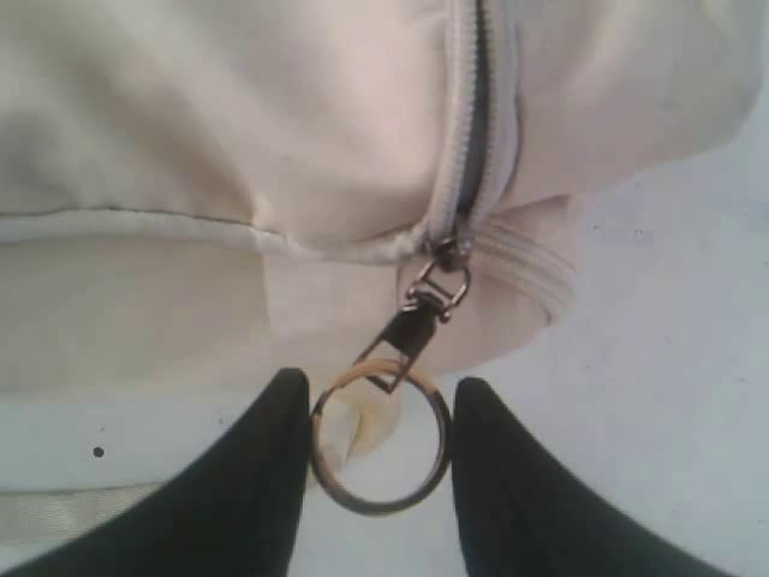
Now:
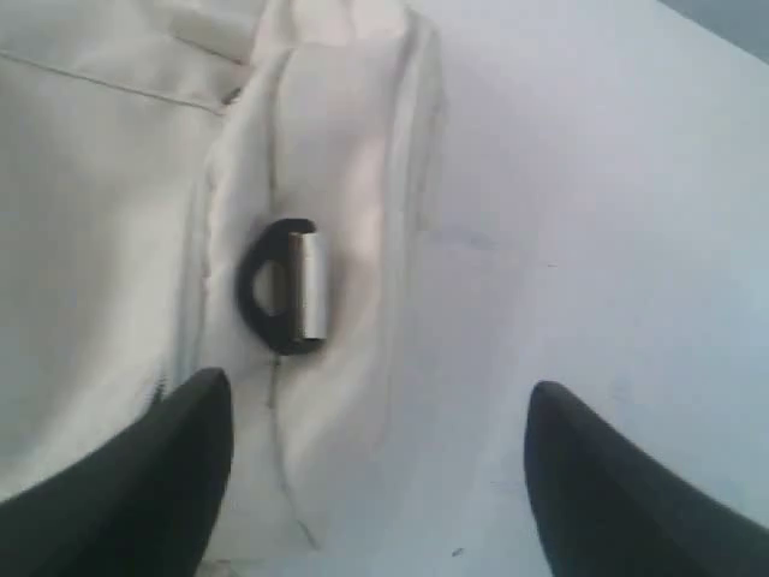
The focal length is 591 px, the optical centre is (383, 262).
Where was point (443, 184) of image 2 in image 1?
out of view
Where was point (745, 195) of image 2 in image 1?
out of view
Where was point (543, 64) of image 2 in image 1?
out of view
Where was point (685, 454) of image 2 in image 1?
out of view
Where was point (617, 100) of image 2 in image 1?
out of view
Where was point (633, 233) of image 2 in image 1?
out of view
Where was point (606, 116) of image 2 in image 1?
out of view
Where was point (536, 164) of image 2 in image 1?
out of view
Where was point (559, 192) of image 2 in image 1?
out of view
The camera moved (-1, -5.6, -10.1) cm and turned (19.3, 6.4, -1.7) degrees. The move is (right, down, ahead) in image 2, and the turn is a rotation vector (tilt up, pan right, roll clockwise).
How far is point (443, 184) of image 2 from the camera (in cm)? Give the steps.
In image 1: out of view, so can't triangulate
Estimated depth: about 39.9 cm
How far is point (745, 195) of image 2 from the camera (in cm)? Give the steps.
In image 1: out of view, so can't triangulate
Estimated depth: about 43.5 cm
